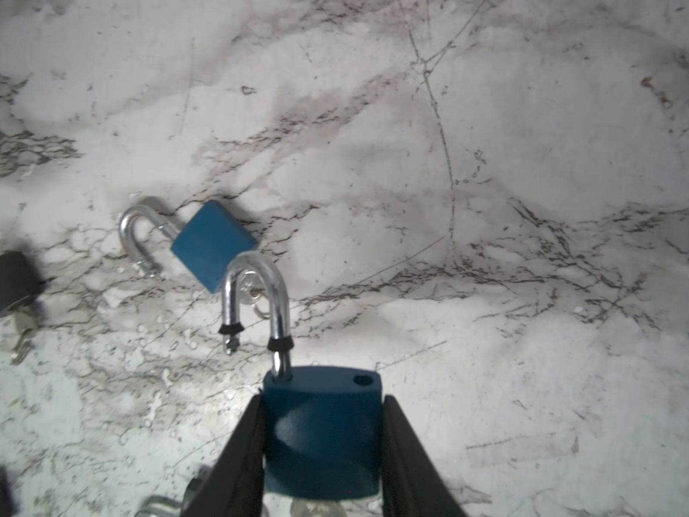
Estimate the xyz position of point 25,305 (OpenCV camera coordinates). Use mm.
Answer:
(-202, 28, 172)

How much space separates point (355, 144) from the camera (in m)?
0.16

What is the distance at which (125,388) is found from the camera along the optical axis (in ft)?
0.57

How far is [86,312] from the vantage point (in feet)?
0.57

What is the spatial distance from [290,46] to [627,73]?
0.582 feet

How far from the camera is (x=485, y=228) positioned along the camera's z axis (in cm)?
16.1

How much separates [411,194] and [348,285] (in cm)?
5.9

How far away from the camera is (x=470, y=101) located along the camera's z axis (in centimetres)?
15.7

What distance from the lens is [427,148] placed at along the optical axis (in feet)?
0.52

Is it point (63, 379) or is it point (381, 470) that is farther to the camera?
point (63, 379)

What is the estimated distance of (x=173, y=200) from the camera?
167 mm

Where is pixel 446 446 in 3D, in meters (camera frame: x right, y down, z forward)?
(0.057, 0.098, 0.169)

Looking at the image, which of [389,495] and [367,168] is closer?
[389,495]

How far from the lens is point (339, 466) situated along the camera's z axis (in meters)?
0.09

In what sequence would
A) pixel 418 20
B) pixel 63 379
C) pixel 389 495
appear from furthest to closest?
pixel 63 379, pixel 418 20, pixel 389 495

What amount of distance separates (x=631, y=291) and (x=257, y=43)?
23.9cm

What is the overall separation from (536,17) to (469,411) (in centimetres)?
20.1

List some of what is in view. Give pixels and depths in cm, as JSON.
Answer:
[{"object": "blue padlock", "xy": [321, 430], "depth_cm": 8.6}]
